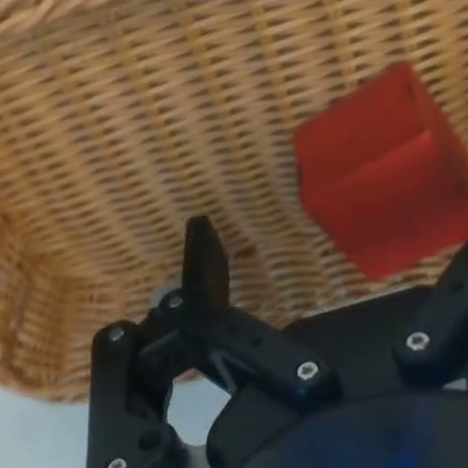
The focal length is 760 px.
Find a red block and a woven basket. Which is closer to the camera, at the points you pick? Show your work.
Red block: at (390, 187), depth: about 26.3 cm
Woven basket: at (30, 134), depth: about 30.9 cm
Comparison: 26.3 < 30.9
Closer to the camera: red block
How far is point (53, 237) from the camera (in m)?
0.348
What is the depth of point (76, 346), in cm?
36.7
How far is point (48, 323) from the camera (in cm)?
36.4
